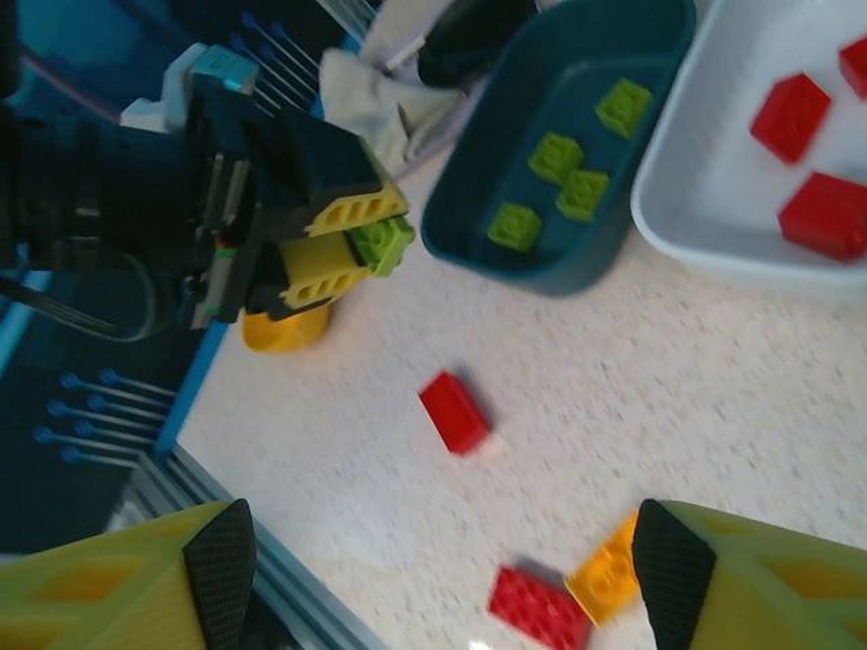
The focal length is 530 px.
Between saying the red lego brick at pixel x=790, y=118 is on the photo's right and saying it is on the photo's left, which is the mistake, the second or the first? the second
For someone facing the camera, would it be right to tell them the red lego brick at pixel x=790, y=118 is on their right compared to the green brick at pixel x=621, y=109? no
